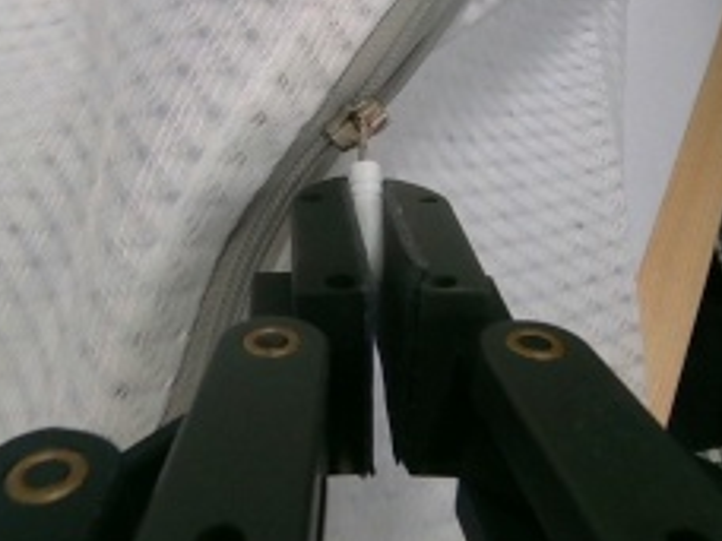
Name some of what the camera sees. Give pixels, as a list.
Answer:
- zipper [406, 52]

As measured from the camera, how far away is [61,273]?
131mm

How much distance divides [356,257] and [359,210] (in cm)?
2.0

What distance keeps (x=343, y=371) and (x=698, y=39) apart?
22.2cm

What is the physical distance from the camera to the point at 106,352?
0.116 meters

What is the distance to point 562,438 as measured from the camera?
0.204ft

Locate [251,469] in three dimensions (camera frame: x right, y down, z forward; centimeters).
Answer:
(-0.9, 1.7, 5.8)

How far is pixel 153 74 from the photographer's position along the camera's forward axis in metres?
0.125

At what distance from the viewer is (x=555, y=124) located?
0.197 metres

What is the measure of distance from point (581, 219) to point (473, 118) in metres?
0.039

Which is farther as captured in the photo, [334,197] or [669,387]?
[669,387]

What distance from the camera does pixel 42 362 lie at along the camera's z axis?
12.3 cm

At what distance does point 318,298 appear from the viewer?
8.4 cm

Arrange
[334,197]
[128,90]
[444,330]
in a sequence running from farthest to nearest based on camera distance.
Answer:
[128,90], [334,197], [444,330]

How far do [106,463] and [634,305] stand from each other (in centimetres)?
15.4

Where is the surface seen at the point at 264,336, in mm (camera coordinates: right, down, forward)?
(-11, 8, 79)

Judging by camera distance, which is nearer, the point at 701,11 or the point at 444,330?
the point at 444,330

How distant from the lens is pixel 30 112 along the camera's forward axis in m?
0.143
